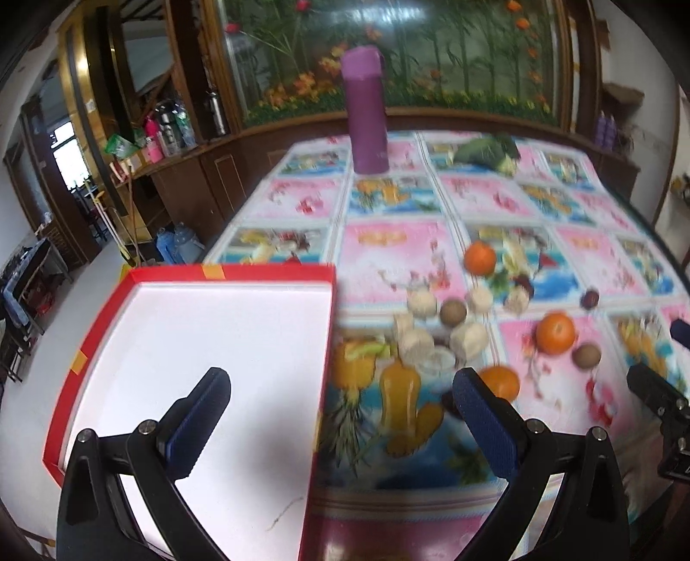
<question>In terms of depth, which comes first from the camera: the point at (504, 295) or the red box @ (207, 276)? Answer in a sentence.</question>
<answer>The nearer one is the point at (504, 295).</answer>
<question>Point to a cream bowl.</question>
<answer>I don't see a cream bowl.</answer>
<question>In this picture, how far from the camera is the point at (336, 91)? Tell me briefly.</question>
<answer>About 103.2cm from the camera.</answer>
